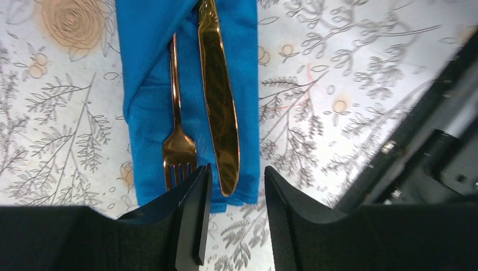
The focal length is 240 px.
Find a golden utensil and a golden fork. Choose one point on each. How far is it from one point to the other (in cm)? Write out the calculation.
Golden utensil: at (218, 93), depth ≈ 15.2 cm
Golden fork: at (180, 158), depth ≈ 16.8 cm
Offset across the image ≈ 5.0 cm
Depth offset = 16.8 - 15.2 = 1.6 cm
Total distance = √(offset across the image² + depth offset²) = √(5.0² + 1.6²) = 5.2 cm
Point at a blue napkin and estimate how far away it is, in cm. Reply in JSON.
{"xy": [151, 19], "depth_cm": 13.9}
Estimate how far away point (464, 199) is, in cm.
18.5
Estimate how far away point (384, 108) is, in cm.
17.4
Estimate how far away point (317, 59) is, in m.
0.166
